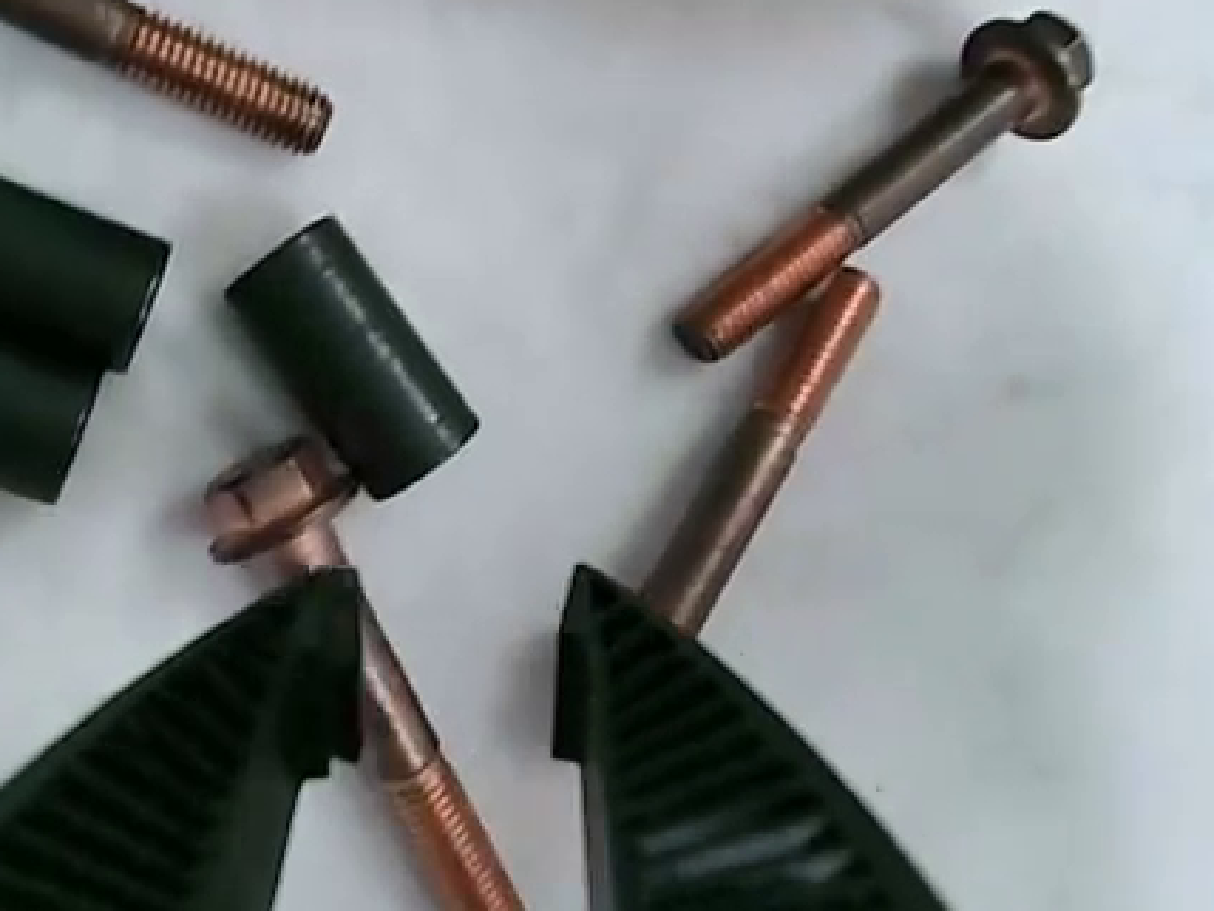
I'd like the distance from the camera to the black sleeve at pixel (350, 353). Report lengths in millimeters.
163
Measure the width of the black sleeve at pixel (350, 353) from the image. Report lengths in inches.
0.7
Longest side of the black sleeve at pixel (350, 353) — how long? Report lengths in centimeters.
3.4
